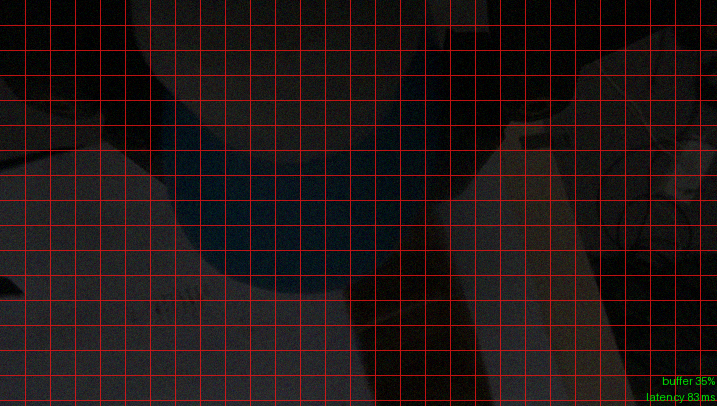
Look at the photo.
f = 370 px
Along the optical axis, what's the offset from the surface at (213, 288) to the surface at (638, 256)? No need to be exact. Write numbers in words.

Sixty-nine centimetres.

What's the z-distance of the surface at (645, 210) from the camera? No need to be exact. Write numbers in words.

One hundred twenty centimetres.

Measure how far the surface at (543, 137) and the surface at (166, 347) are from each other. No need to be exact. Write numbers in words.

Sixty centimetres.

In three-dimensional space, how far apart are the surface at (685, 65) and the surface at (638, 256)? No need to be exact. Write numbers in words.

Seventy centimetres.

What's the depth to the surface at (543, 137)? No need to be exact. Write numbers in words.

Fifty-three centimetres.

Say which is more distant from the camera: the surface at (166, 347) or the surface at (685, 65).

The surface at (685, 65).

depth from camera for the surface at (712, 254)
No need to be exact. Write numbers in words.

One hundred eighteen centimetres.

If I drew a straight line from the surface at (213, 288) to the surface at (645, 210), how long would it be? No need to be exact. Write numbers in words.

One hundred thirty-five centimetres.

